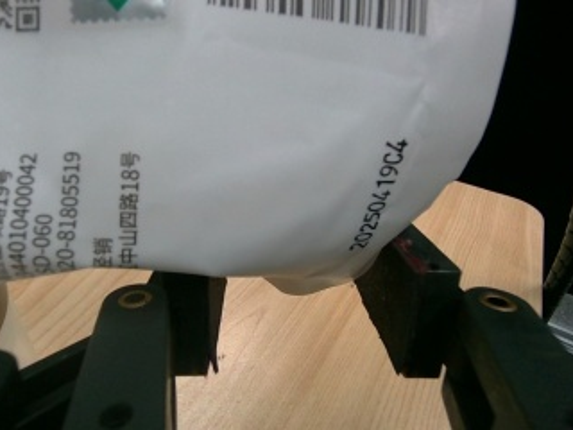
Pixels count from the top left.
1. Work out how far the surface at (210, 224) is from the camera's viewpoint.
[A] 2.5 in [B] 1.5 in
A
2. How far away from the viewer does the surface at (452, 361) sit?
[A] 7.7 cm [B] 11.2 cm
A
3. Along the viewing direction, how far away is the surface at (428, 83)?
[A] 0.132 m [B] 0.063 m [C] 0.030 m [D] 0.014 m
B
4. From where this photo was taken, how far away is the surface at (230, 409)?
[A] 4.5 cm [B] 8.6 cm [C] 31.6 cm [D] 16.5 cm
D
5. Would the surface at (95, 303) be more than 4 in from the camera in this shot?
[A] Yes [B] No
A
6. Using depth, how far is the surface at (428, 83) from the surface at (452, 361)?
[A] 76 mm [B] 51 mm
B
